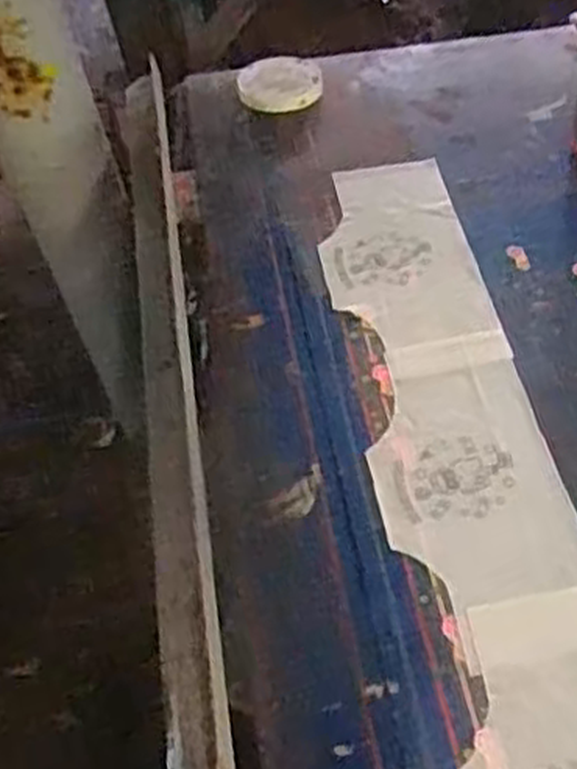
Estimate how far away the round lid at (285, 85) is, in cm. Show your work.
Edge pixels: (236, 89), (324, 81)
Actual span ≈ 9.9 cm
Apparent span = √((324 - 236)² + (89 - 81)²) = 88 px
Focal length ≈ 890 px
Distance from the camera = focal length × actual span / apparent span = 890 × 9.9 / 88 = 100.1 cm
